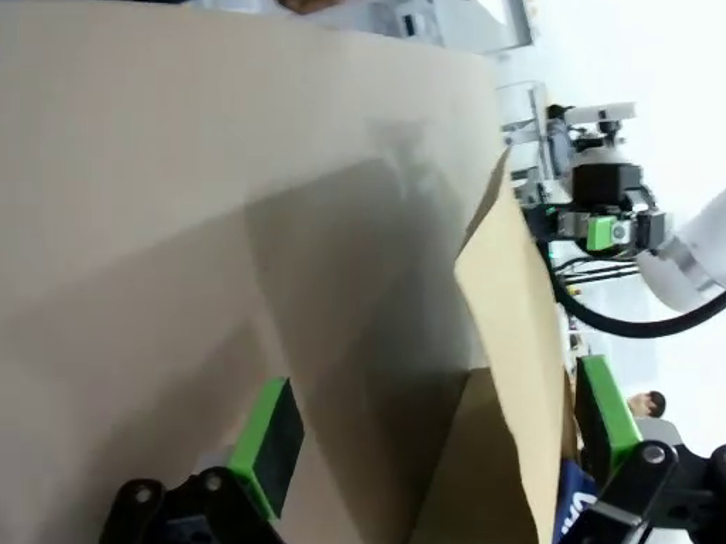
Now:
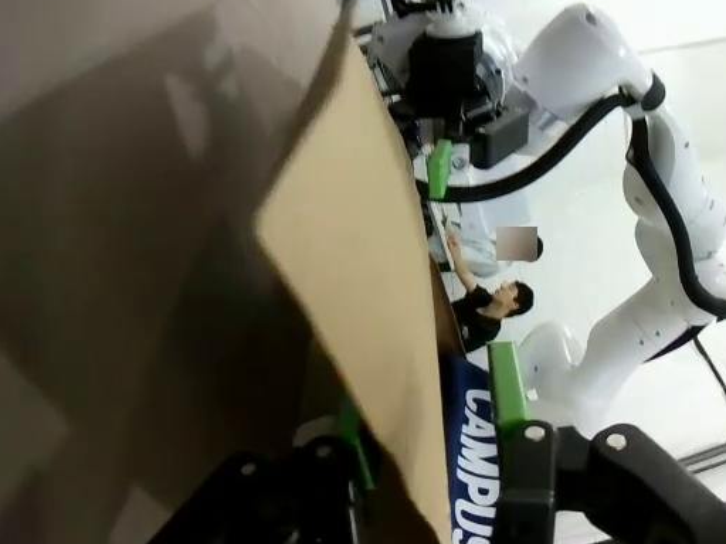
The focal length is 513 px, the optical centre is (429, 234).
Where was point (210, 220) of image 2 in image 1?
[398, 283]
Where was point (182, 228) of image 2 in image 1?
[380, 281]
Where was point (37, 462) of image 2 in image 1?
on the gripper
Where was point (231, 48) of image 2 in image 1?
[425, 162]
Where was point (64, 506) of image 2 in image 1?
on the gripper
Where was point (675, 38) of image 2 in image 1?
out of view
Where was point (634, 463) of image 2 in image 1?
on the gripper
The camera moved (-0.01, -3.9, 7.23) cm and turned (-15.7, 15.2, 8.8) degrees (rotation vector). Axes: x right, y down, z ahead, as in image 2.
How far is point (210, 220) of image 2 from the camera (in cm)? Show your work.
Match in image 1: (398, 283)
Lens distortion: too large to triangulate
Depth by eye ≈ 23.1 cm
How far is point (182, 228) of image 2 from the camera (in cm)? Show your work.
Match in image 1: (380, 281)
Lens distortion: too large to triangulate
Depth by eye ≈ 20.4 cm
